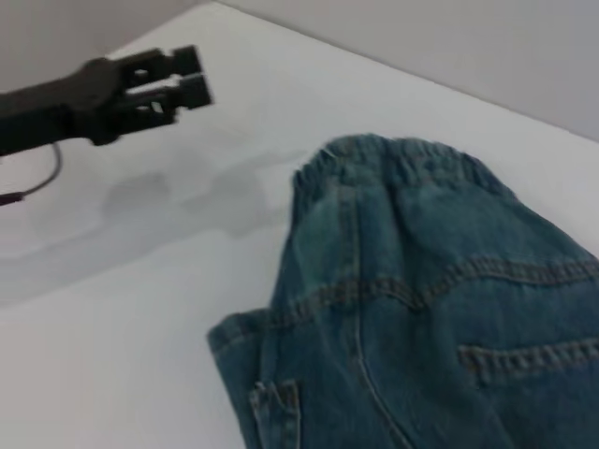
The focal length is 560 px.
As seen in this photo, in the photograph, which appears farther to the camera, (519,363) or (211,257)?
(211,257)

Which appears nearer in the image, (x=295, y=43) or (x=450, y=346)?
(x=450, y=346)

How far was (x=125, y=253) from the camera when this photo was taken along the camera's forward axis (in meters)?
0.452

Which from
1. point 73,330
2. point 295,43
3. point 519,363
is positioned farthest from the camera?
point 295,43

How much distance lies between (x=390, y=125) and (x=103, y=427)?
0.312 meters

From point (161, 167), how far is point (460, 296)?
0.313m

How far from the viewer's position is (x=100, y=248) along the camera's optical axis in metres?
0.465

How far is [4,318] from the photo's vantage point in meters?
0.434

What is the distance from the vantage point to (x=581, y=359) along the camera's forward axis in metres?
0.290

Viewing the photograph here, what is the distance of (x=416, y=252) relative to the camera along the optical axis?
1.191 feet

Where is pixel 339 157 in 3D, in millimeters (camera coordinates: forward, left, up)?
(436, -26, 53)

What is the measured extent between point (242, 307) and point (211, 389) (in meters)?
0.061

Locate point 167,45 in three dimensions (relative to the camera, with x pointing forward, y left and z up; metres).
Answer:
(0.709, 0.172, 0.224)

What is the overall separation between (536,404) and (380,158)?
212 mm

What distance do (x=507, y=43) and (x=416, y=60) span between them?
11.4cm

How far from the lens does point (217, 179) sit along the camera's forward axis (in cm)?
49.1

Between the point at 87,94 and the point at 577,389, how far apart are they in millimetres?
324

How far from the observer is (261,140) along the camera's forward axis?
1.684 ft

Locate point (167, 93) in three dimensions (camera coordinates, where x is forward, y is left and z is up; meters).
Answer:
(0.362, 0.088, 0.084)

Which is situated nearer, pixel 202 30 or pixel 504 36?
pixel 504 36

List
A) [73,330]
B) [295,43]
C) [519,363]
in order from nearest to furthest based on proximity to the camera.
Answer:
[519,363], [73,330], [295,43]

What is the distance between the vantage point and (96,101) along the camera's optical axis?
1.153ft

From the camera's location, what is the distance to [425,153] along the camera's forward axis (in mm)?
427
